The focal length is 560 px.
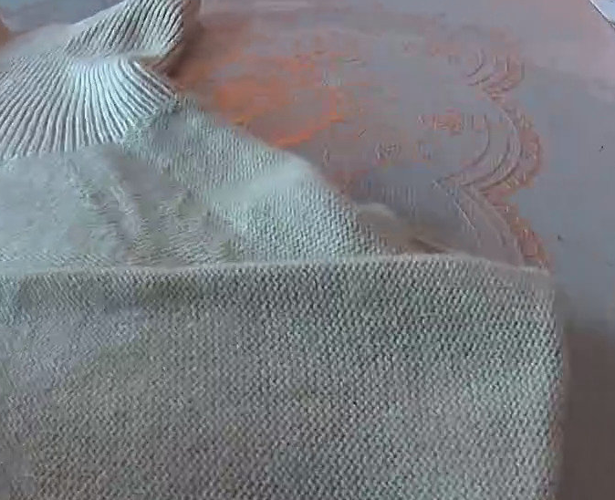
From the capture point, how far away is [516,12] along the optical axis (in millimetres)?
440

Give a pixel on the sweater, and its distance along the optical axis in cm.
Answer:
[42,369], 15.3 cm

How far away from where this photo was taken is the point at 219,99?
1.016ft

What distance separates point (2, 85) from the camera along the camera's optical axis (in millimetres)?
287

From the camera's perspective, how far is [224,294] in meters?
0.16

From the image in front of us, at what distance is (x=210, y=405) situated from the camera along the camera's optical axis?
0.14m

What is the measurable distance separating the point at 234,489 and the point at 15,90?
26.1 cm

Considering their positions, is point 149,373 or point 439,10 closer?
point 149,373

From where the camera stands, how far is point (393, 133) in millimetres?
291

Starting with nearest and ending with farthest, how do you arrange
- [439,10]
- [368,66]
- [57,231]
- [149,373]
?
[149,373], [57,231], [368,66], [439,10]

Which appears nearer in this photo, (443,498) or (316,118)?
(443,498)

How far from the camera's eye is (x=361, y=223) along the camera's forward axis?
0.646 feet

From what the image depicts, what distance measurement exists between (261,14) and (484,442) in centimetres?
36.4

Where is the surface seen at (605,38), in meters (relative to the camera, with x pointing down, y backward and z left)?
(-0.203, -0.427, -0.256)

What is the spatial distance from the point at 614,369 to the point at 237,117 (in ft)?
0.71

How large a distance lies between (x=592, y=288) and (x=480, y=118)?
0.416 feet

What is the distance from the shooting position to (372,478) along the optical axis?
0.427ft

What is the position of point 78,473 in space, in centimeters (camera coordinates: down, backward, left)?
(5.7, -13.3, 6.2)
